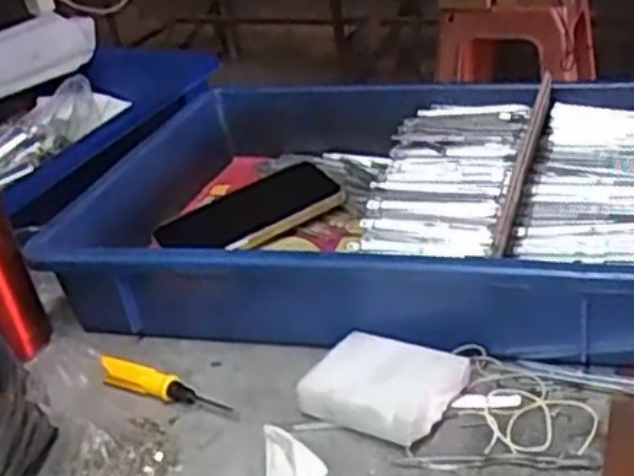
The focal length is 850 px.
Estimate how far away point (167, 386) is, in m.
0.516
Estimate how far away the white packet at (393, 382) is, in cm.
49.5
